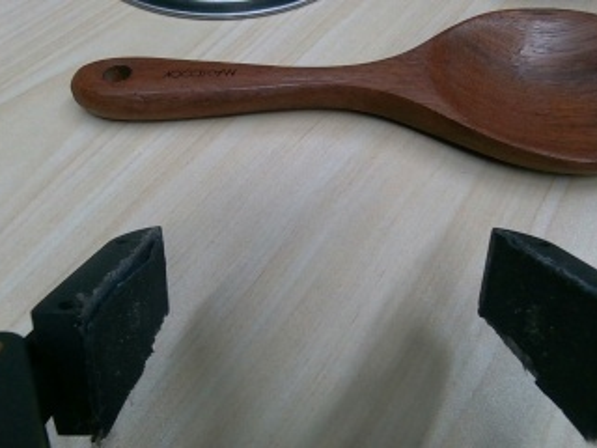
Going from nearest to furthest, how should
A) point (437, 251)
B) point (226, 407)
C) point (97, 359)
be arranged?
point (97, 359), point (226, 407), point (437, 251)

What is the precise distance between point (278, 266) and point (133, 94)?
0.251 feet

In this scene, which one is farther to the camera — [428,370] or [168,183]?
[168,183]

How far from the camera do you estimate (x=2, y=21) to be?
169mm

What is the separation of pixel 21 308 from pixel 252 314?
66 mm

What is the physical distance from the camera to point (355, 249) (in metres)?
0.126

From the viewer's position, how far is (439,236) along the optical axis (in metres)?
0.129

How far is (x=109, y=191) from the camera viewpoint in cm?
13.2

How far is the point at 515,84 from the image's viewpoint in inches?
5.79

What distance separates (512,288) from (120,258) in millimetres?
78

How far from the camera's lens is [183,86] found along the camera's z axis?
0.448 feet

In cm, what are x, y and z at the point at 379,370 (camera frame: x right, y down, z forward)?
(2.2, 4.0, 11.0)

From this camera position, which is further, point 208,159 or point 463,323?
point 208,159

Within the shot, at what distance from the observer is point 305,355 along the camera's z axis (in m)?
0.111

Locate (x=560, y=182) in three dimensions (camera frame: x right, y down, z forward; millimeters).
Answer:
(90, -14, 141)

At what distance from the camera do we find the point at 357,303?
11.8cm

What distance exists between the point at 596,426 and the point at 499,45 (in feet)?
0.443
